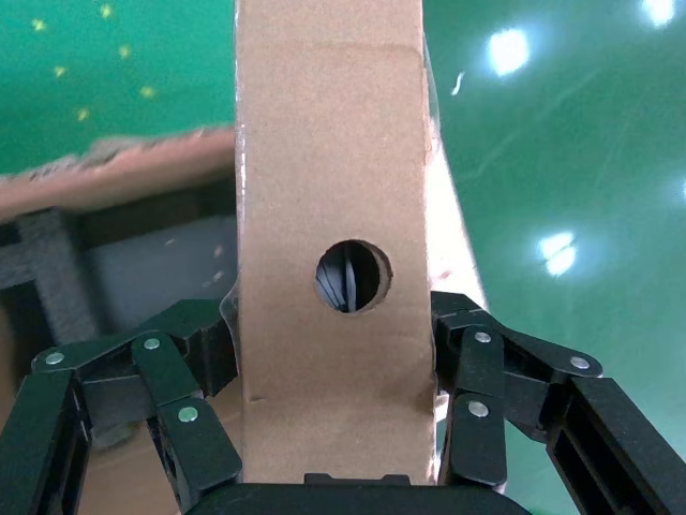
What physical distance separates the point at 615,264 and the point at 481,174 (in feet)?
1.036

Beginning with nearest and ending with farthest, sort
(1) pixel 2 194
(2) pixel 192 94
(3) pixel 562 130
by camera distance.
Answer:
1. (1) pixel 2 194
2. (2) pixel 192 94
3. (3) pixel 562 130

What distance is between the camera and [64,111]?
20.49 inches

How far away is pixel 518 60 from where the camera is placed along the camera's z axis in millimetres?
798

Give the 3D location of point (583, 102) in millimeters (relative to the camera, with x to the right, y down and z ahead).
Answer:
(415, -269, 844)

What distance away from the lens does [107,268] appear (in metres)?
0.609

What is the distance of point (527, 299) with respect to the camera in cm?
84.3

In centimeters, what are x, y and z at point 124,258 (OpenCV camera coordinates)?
(-29.9, 0.1, 61.7)

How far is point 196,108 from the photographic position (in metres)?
0.574

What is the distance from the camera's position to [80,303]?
0.486 meters

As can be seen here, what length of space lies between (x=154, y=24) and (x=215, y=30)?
0.241ft

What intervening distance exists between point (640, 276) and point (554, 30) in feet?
1.535

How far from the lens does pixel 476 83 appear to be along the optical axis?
0.778 m

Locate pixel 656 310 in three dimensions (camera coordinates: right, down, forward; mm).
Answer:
(587, 100, 920)

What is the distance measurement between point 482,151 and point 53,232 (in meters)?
0.648

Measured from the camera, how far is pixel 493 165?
2.653 feet

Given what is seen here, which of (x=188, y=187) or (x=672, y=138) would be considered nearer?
(x=188, y=187)

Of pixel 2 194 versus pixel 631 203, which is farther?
pixel 631 203

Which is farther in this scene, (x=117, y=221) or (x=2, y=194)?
(x=117, y=221)

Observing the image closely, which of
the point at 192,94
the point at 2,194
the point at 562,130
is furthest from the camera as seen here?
the point at 562,130

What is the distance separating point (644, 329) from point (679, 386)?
0.145 meters

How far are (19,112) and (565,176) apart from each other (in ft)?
2.745

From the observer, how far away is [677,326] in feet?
3.077
